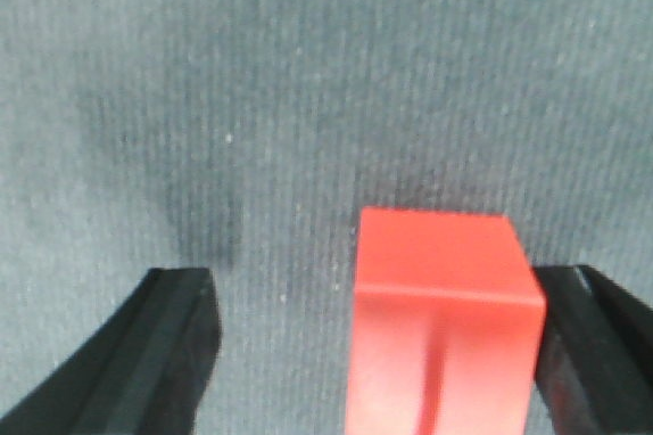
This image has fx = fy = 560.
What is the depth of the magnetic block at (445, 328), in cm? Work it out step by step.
Real span ≈ 3.2 cm
Opposite edges: (353, 322), (541, 335)
Apparent span = √((541 - 353)² + (335 - 322)²) = 188 px
Distance = focal length · real span / apparent span = 560 · 3.2 / 188 = 9.5 cm
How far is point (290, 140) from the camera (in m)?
0.121
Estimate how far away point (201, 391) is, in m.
0.101
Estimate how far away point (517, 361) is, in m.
0.099
